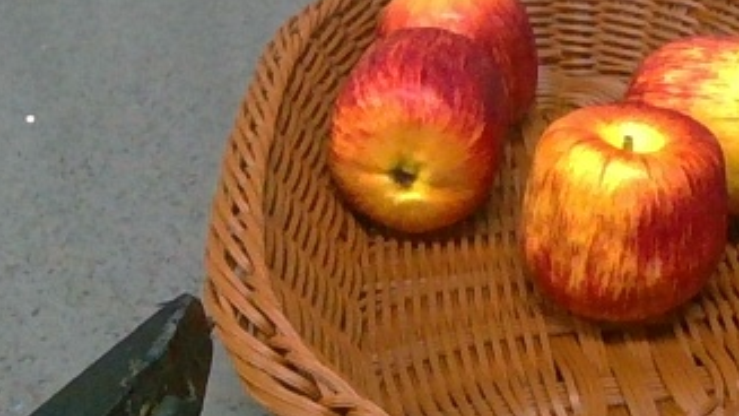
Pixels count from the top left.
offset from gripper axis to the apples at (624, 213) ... Right 3.1 cm / down 8.9 cm.
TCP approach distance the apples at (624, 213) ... 14.1 cm.
